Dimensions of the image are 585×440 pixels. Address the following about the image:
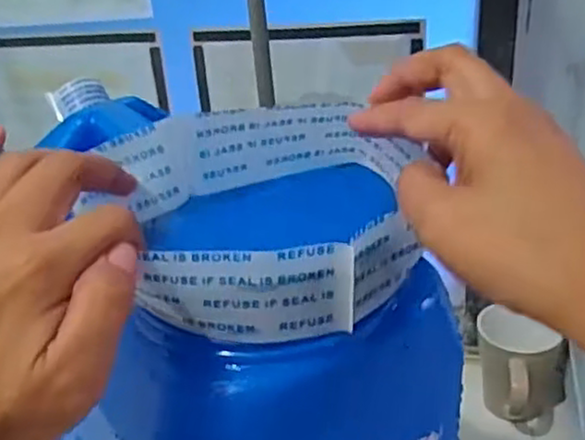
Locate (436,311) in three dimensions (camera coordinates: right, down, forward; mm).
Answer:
(65, 41, 321)

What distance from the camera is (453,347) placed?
0.339m

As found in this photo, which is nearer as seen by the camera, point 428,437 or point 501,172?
point 501,172

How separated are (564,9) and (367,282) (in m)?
0.510

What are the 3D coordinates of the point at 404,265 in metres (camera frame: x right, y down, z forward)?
(0.046, 0.019, 0.292)

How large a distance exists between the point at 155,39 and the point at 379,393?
1.744 ft

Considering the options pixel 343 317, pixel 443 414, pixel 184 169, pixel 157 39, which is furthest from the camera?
pixel 157 39

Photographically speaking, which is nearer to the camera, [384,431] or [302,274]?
[302,274]

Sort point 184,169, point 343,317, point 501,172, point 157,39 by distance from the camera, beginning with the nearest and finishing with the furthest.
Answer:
1. point 501,172
2. point 343,317
3. point 184,169
4. point 157,39

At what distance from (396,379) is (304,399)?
47 millimetres

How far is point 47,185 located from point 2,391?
0.074 meters

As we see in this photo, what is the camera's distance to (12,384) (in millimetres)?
216

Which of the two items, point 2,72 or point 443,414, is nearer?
point 443,414

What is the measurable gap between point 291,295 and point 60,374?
0.292ft

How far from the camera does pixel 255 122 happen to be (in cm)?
31.5

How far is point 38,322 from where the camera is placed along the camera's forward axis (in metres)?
0.219

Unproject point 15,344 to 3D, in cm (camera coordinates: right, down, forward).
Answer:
(-8.7, 3.9, 21.9)

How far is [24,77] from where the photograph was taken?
2.642 feet

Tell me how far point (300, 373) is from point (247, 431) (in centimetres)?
3.1

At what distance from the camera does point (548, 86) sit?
71.4 centimetres

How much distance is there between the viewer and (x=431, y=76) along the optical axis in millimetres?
291

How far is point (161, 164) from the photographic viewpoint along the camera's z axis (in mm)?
307

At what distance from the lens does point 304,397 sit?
11.38 inches
